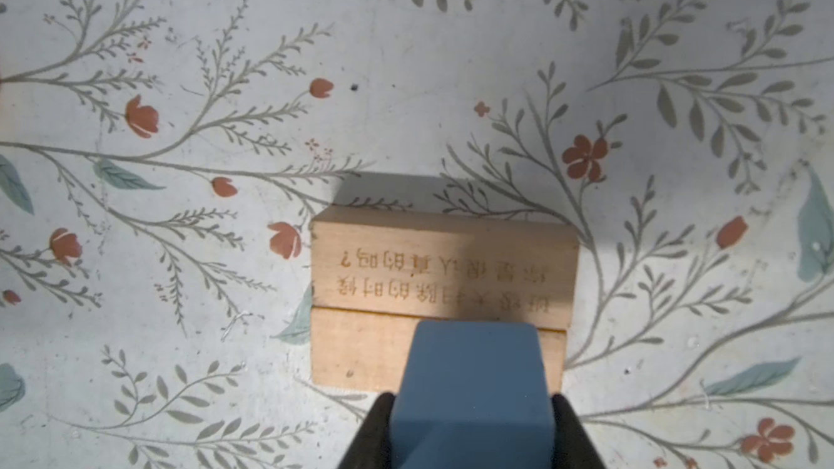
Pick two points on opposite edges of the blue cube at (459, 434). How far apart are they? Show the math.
True size ~ 3.0 cm
Edge pixels: (389, 432), (553, 437)
Apparent size = sqrt((553 - 389)**2 + (437 - 432)**2) = 164 px
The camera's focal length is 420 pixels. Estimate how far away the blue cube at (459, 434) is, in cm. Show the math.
Depth = focal length * true size / apparent size = 420 * 3.0 / 164 = 7.7 cm
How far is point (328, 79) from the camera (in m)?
0.124
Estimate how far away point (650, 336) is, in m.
0.132
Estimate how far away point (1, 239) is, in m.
0.143
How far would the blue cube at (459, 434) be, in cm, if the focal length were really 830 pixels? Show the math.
Depth = focal length * true size / apparent size = 830 * 3.0 / 164 = 15.2 cm
